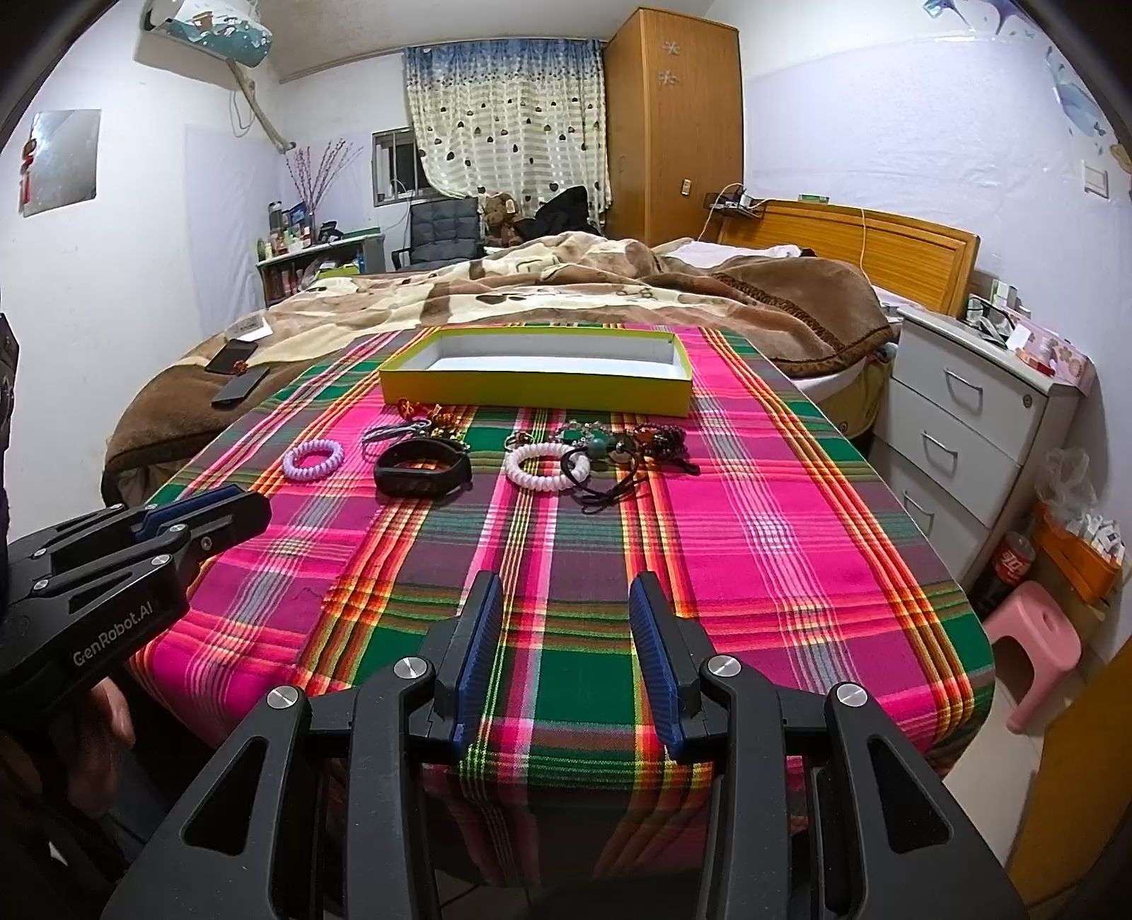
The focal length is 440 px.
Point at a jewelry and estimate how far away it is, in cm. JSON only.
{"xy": [579, 470], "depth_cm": 27.3}
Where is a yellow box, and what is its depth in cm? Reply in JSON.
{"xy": [473, 375], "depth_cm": 35.9}
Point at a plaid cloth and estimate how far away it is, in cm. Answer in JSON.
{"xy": [796, 557], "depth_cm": 21.3}
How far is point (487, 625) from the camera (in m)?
0.098
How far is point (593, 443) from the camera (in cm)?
29.3
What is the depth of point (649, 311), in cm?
90.3
